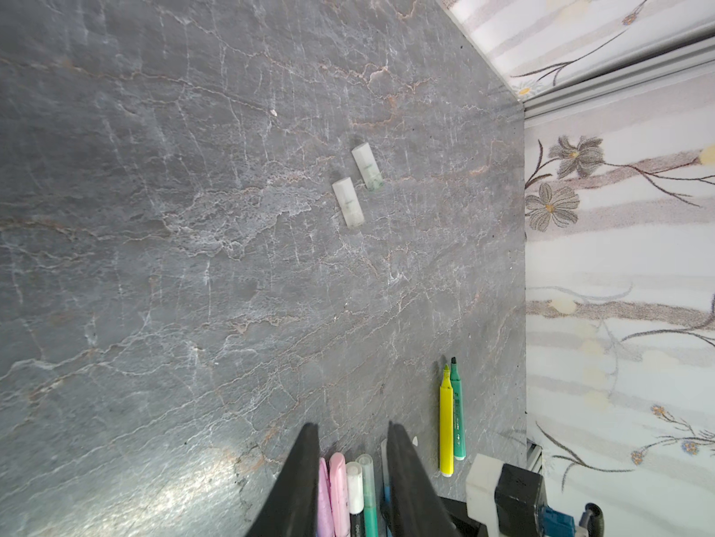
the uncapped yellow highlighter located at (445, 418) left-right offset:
4 in to the right
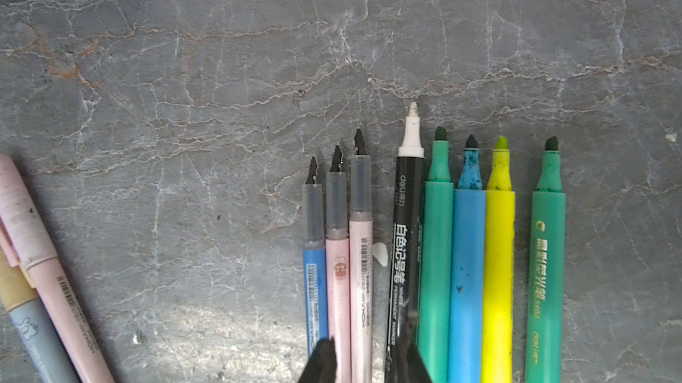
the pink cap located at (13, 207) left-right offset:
7 in to the left
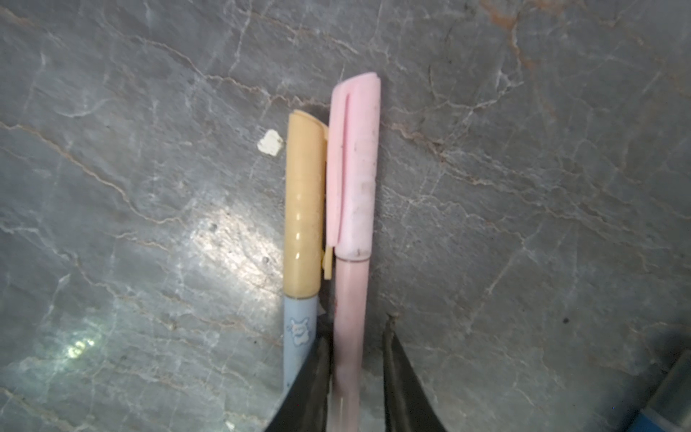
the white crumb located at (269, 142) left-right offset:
1 in to the left
